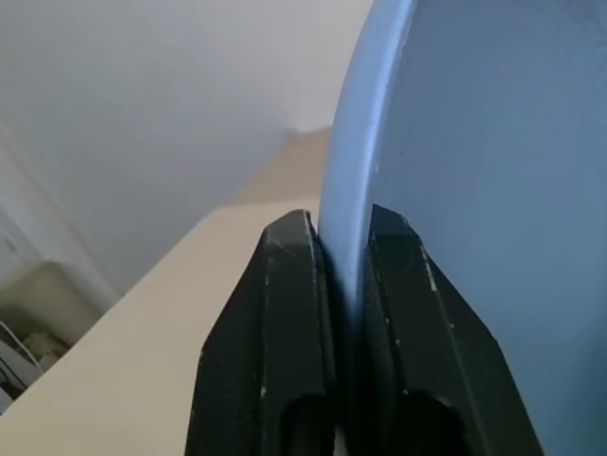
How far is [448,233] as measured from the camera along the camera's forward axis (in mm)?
130

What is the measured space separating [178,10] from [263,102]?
0.614 ft

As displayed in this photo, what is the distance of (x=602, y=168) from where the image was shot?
0.636 ft

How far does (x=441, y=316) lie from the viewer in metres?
0.07

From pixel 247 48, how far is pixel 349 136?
2.529ft

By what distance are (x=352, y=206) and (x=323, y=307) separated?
15mm

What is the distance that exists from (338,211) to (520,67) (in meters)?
0.10

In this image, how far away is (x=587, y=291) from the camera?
0.19 m

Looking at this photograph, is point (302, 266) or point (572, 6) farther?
point (572, 6)

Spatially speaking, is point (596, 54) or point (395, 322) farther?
point (596, 54)

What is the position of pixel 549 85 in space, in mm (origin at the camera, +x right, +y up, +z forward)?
(72, 42, 165)

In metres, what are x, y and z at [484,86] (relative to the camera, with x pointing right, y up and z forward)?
(0.046, 0.036, 0.142)

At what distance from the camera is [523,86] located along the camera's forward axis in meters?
0.15

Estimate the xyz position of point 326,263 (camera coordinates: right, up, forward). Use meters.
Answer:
(0.003, -0.005, 0.077)

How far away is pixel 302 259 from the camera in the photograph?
7.3cm

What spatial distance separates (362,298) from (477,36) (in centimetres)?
9.1

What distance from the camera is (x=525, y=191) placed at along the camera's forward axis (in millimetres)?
164

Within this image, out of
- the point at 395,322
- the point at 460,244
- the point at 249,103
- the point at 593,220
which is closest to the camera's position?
the point at 395,322

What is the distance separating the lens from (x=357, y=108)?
0.08 m

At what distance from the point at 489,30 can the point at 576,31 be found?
48 mm

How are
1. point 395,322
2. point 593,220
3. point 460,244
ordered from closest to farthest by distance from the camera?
point 395,322 → point 460,244 → point 593,220

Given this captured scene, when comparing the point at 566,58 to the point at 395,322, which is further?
the point at 566,58

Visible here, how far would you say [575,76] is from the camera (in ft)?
0.57
